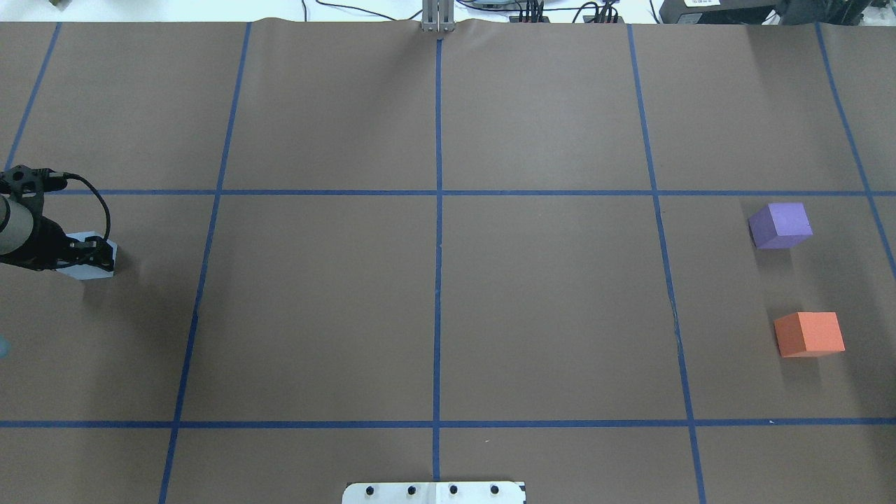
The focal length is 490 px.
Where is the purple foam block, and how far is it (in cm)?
(775, 226), 82.7 cm
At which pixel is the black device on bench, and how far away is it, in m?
(755, 12), 1.133 m
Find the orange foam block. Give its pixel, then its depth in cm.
(800, 334), 76.0 cm
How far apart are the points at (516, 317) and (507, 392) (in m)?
0.123
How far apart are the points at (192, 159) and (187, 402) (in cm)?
44.7
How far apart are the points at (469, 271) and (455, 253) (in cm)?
4.3
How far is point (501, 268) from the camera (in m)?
0.852
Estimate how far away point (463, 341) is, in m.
0.801
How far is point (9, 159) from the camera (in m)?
0.907
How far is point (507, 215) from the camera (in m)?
0.888
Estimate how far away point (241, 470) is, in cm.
73.4
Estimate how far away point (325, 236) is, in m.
0.867
